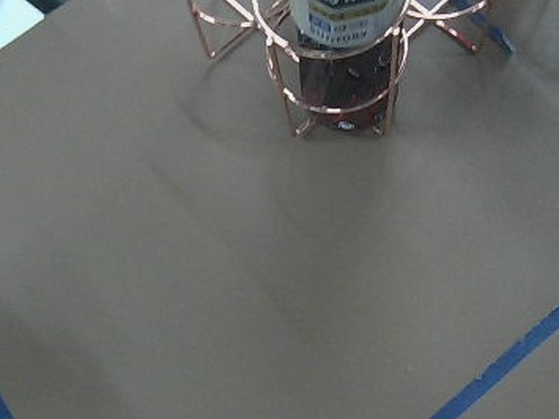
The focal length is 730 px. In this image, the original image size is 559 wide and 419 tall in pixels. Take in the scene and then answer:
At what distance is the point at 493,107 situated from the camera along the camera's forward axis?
49.3 cm

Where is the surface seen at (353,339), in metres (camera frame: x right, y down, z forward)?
(0.045, 0.079, 0.447)

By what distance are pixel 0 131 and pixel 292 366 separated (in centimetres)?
27.4

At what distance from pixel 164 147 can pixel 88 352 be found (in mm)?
147

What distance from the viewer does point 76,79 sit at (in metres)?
0.543

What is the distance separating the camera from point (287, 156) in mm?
499

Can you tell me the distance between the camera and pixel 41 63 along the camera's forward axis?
553mm

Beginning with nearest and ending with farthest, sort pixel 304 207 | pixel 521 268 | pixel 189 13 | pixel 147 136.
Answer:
1. pixel 521 268
2. pixel 304 207
3. pixel 147 136
4. pixel 189 13

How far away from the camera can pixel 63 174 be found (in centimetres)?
51.5

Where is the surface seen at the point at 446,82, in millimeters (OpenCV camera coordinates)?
(116, -88, 505)

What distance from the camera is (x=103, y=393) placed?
1.490ft

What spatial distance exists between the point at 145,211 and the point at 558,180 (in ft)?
0.892

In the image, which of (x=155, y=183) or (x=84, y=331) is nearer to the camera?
(x=84, y=331)

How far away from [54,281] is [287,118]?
19.0cm

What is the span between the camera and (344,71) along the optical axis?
1.440 ft

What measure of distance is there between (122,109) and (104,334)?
0.536ft

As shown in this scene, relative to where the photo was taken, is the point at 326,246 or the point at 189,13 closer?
the point at 326,246

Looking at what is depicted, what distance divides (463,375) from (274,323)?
0.118 m

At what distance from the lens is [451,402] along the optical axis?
0.426m

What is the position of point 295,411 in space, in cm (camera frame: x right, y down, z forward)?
(0.9, 12.0, 43.5)

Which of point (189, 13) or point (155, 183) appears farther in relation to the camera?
point (189, 13)

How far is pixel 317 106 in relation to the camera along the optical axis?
47.9 centimetres

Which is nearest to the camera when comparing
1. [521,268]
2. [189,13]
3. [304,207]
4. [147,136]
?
[521,268]
